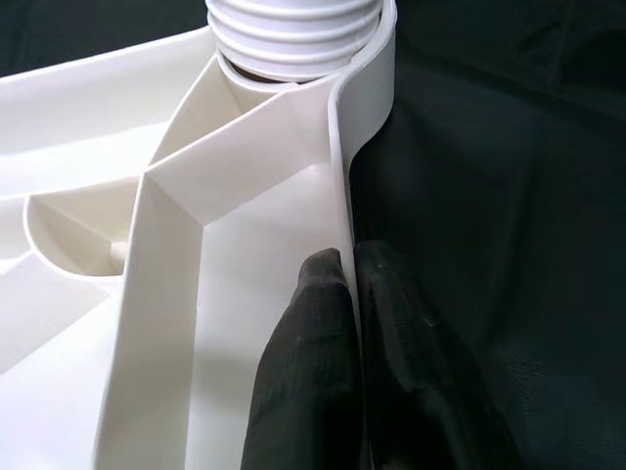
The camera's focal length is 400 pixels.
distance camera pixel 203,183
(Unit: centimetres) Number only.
13.2
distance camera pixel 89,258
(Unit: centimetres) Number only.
14.1
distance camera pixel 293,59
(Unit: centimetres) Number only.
10.5
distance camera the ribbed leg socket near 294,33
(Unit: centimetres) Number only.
9.6
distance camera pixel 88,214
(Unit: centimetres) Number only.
13.9
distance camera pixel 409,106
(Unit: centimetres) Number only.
13.6
